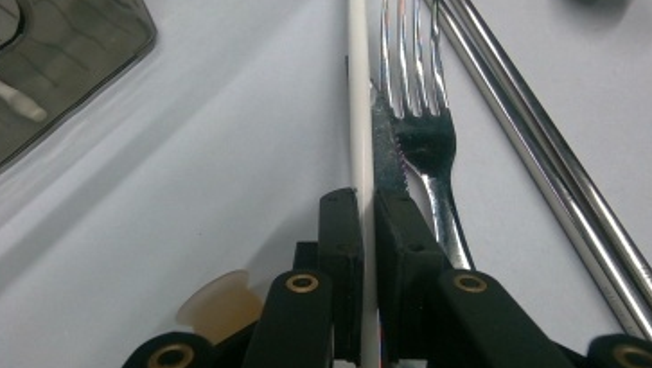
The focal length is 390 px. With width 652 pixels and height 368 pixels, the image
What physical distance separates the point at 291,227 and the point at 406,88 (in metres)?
0.07

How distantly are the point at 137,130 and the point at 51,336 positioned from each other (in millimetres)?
67

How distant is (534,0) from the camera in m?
0.17

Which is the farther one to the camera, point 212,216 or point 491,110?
point 491,110

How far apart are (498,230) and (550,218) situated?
19 millimetres

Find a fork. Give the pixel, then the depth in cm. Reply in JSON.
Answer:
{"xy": [415, 106], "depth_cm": 13.8}

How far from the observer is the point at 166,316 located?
10.8 cm

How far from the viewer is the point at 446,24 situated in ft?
0.51

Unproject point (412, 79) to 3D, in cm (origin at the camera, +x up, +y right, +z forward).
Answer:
(3.8, 3.2, 14.4)

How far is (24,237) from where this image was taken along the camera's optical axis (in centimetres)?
11.6

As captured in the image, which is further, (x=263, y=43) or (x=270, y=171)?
(x=263, y=43)

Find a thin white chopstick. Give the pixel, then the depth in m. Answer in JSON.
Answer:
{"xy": [360, 88], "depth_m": 0.128}

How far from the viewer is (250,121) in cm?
13.5

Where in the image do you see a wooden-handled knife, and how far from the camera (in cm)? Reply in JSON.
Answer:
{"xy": [387, 149], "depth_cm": 11.5}

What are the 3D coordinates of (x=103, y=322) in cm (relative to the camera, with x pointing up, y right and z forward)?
(-3.9, -6.2, 10.7)

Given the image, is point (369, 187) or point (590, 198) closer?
point (369, 187)

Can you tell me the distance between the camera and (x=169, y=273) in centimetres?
11.3

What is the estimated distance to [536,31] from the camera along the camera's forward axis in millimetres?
158

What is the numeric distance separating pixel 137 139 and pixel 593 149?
0.16 meters

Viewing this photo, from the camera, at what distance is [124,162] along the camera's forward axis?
0.417 feet
